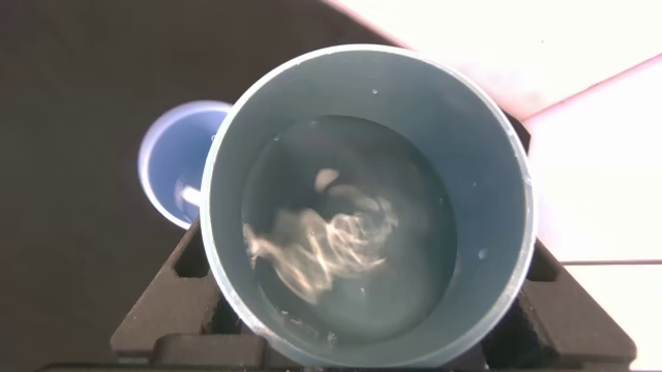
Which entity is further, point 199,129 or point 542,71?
point 542,71

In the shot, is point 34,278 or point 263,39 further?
point 263,39

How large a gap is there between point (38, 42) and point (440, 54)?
1.328ft

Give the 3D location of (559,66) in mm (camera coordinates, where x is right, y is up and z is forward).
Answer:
(258, 138, 373)

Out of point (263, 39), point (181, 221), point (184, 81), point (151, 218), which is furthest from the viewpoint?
point (263, 39)

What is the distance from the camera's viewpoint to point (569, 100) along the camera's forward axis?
0.410m

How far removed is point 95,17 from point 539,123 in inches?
20.12

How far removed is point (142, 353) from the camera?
63 millimetres

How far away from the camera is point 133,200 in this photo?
271 millimetres

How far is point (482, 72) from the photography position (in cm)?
41.6

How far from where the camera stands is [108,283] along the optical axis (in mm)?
253

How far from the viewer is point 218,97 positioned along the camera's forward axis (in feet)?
1.024

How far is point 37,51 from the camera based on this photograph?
0.888 ft

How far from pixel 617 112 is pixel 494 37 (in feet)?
0.509

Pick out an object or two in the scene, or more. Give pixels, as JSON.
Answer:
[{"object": "teal cup", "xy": [497, 165]}]

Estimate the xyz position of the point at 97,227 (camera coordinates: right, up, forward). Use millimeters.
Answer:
(-179, -30, 259)

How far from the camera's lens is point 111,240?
0.852ft

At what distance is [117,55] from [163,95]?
0.051m
